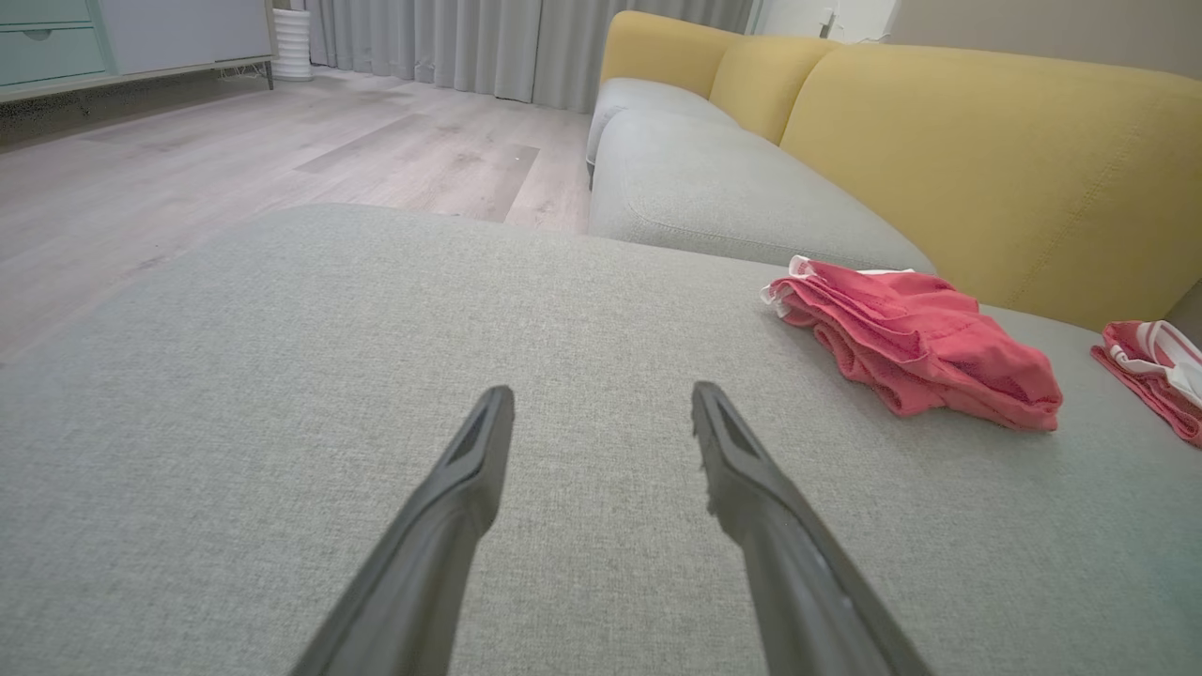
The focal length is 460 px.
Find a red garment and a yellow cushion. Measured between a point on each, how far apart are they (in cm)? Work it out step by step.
Red garment: pixel (907, 334), depth ≈ 26.9 cm
Yellow cushion: pixel (770, 62), depth ≈ 176.5 cm
Offset in the image plane ≈ 124.6 cm
Depth offset = 176.5 − 26.9 = 149.6 cm
Total distance = √(offset in the image plane² + depth offset²) = √(124.6² + 149.6²) = 194.7 cm
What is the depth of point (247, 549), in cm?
17.4
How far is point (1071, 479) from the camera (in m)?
0.276
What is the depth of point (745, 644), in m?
0.180
